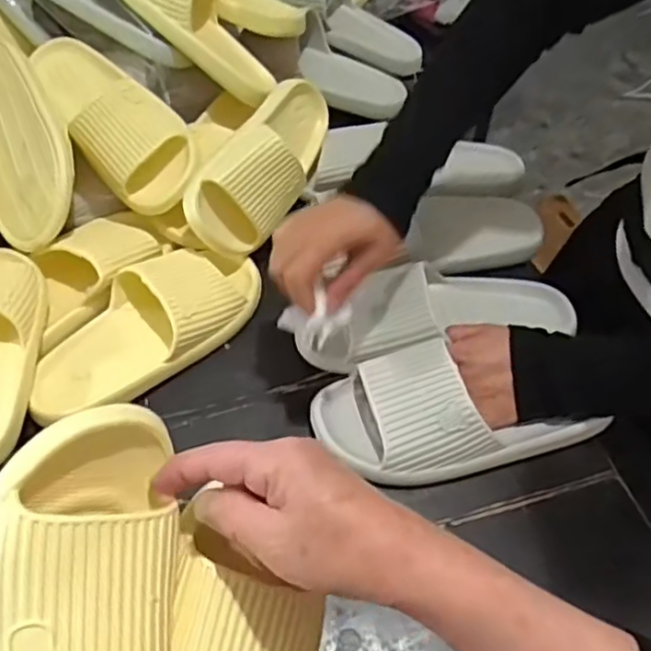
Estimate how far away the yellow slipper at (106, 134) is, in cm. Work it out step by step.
Edge pixels: (35, 49), (182, 197)
Real size parallel to the image plane ≈ 22.8 cm
Size in the image = √((182 − 35)² + (197 − 49)²) = 209 px
Focal length ≈ 660 px
Depth = focal length × real size ÷ size in the image = 660 × 22.8 ÷ 209 = 72.0 cm
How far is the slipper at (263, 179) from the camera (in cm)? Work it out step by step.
Edge pixels: (323, 98), (200, 240)
Real size parallel to the image plane ≈ 20.2 cm
Size in the image = √((323 − 200)² + (240 − 98)²) = 188 px
Depth = focal length × real size ÷ size in the image = 660 × 20.2 ÷ 188 = 70.9 cm
